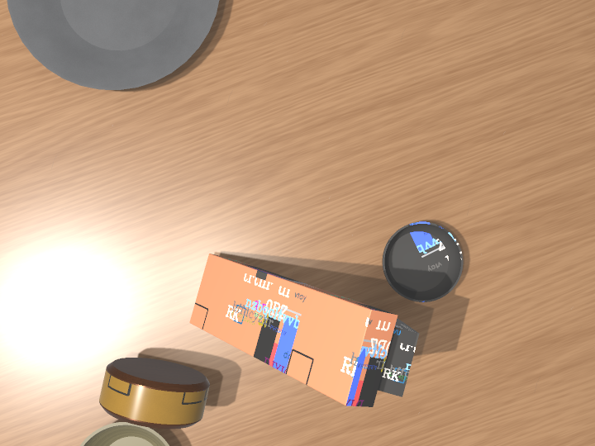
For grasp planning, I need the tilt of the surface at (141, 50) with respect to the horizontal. 22 degrees
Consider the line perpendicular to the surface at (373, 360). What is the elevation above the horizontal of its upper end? 49 degrees
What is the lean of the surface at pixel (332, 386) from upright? 41 degrees
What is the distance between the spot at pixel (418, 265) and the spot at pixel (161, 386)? 24.3 cm
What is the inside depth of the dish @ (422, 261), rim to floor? 1.8 cm
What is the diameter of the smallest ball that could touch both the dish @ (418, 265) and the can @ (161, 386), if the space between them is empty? 17.4 cm
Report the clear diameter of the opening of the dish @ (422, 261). 6.6 cm
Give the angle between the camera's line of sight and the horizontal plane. 88 degrees
